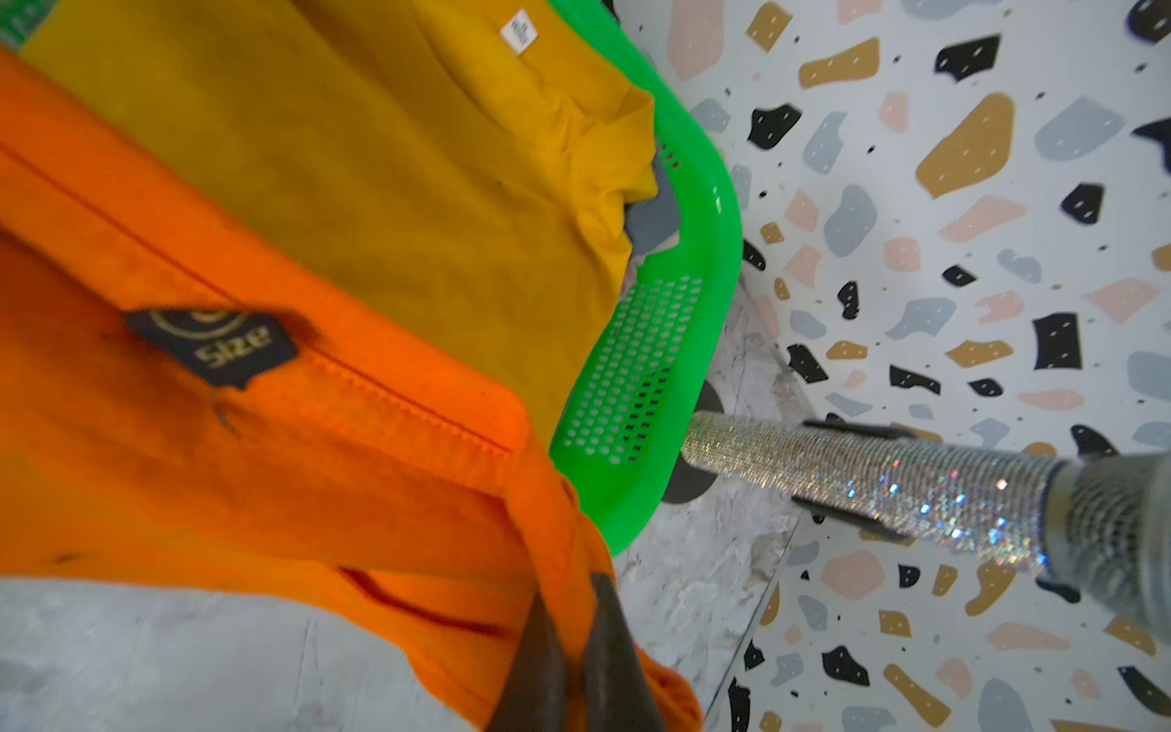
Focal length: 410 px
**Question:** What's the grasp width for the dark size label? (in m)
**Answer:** It measures about 0.012 meters.

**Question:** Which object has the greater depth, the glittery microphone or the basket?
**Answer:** the basket

